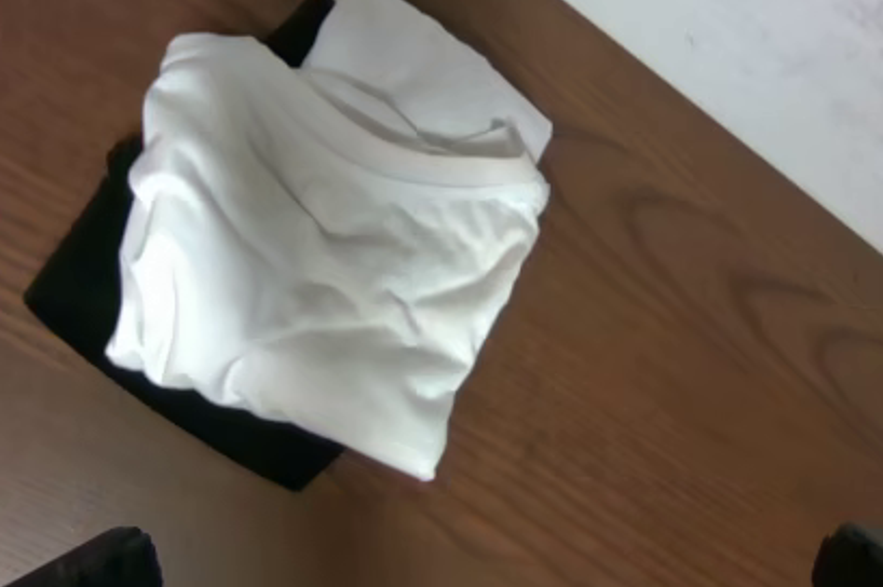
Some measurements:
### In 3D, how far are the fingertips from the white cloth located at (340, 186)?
25.9 cm.

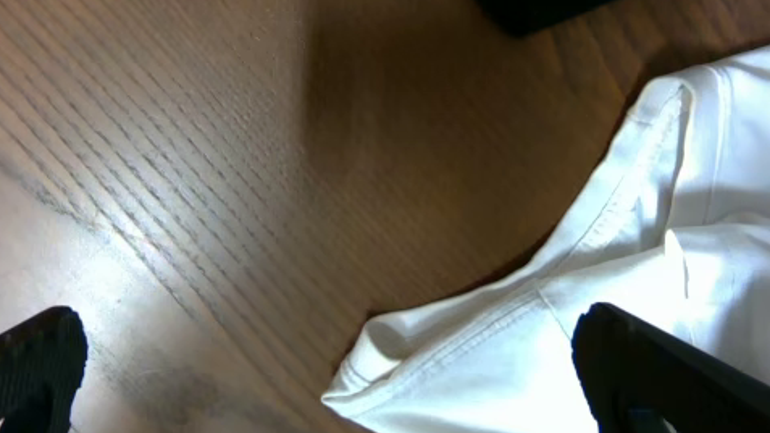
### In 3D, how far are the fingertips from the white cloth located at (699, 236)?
19.8 cm.

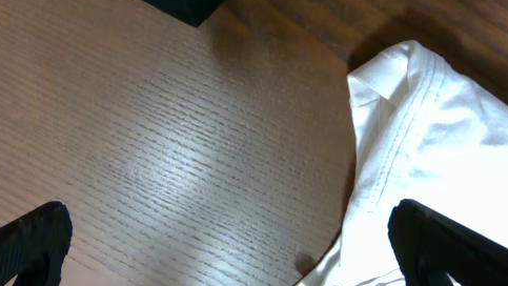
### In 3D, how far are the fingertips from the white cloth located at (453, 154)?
13.3 cm.

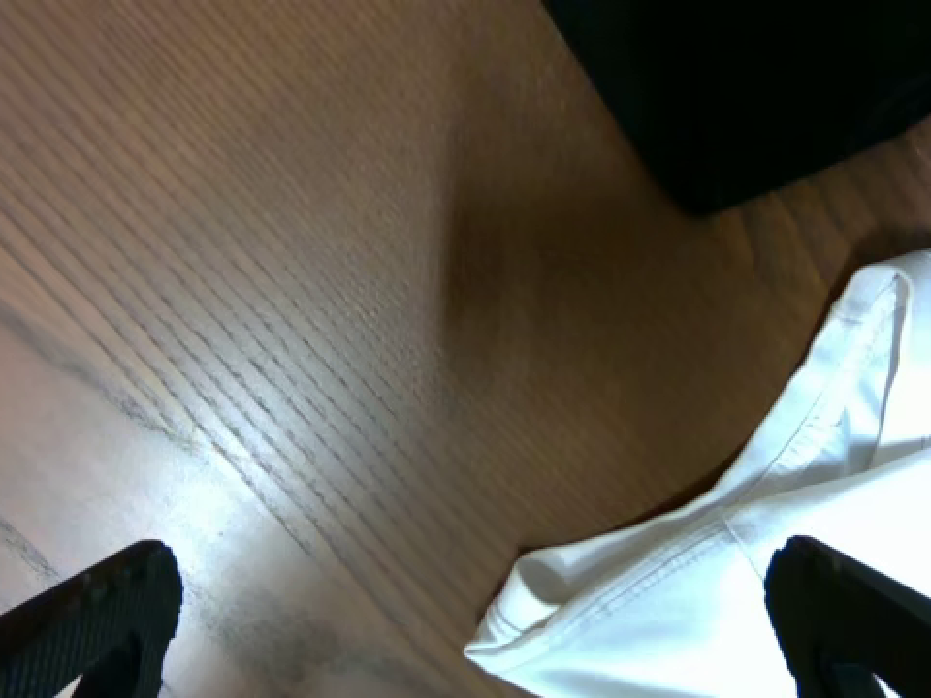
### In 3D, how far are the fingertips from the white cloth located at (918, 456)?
19.9 cm.

